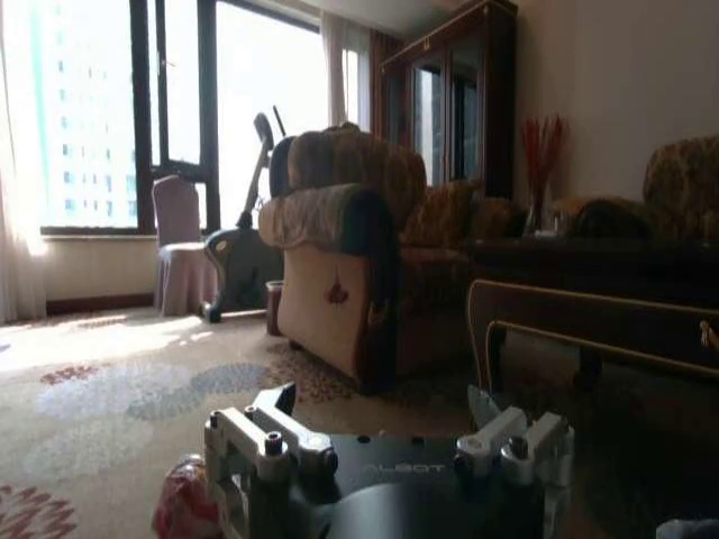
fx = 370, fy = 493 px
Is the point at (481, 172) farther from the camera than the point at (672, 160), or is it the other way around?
The point at (481, 172) is deeper.
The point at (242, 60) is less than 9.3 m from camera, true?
yes
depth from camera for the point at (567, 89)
2.9 m.
